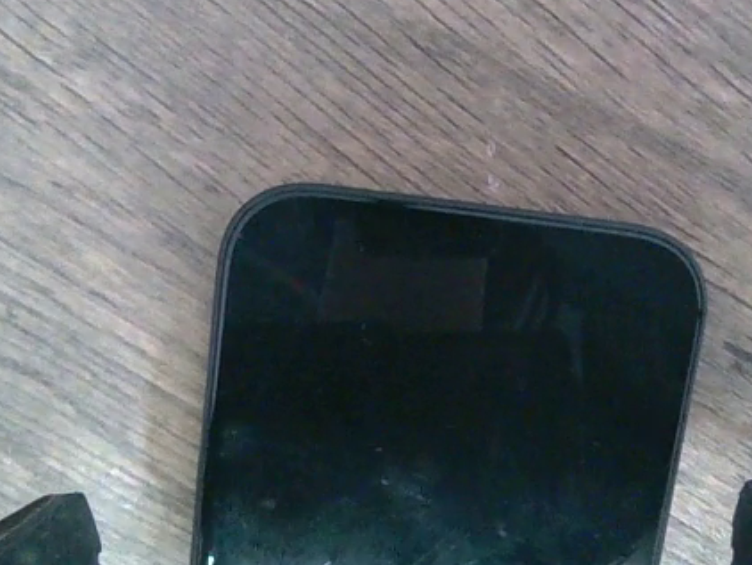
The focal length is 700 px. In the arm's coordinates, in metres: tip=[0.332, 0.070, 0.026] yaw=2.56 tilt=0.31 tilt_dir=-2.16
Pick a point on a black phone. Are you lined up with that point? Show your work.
Black phone: pixel (437, 450)
Going straight down, the gripper lands at: (414, 498)
Gap right in the image ≈ 0.004 m
Gap up in the image ≈ 0.008 m
Image right, in the arm's axes = (cos(yaw), sin(yaw)) = (cos(2.56), sin(2.56)) = (-0.836, 0.549)
Image up, in the arm's axes = (-sin(yaw), cos(yaw)) = (-0.549, -0.836)
Move = gap right * image right + gap up * image up = 0.004 * (-0.836, 0.549) + 0.008 * (-0.549, -0.836) = (-0.008, -0.004) m
Goal = tip + move = (0.332, 0.070) + (-0.008, -0.004) = (0.324, 0.066) m
Distance to move = sqrt((-0.008)^2 + (-0.004)^2) = 0.009 m
Lined up (within 0.02 m)? 0.009 < 0.02, so yes
